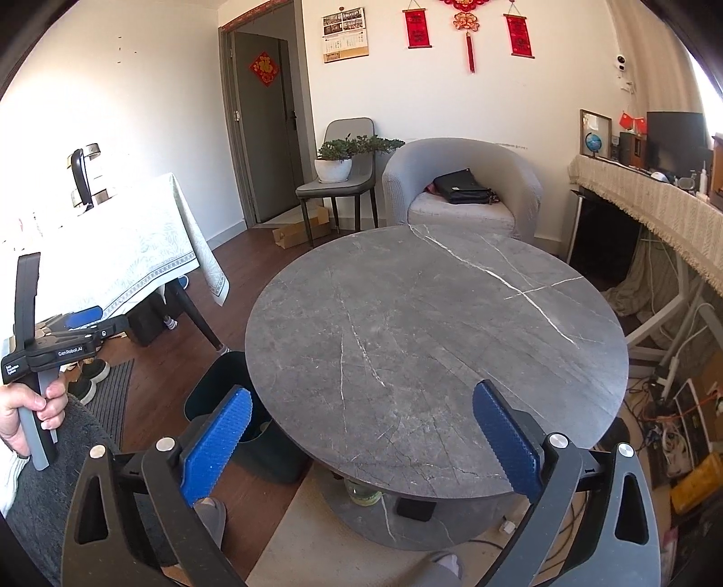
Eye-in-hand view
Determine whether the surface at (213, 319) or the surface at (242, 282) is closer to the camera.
surface at (213, 319)
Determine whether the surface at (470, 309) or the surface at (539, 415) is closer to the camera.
surface at (539, 415)
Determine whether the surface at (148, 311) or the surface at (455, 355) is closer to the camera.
surface at (455, 355)
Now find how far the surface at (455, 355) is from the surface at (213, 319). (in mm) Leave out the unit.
1297
